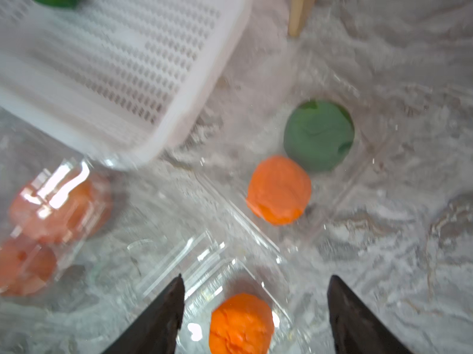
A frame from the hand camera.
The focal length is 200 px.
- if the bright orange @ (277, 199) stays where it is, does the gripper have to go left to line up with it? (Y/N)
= N
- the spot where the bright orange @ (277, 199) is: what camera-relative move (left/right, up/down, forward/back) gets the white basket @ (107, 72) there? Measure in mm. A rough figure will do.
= 220 right / 150 down / 83 back
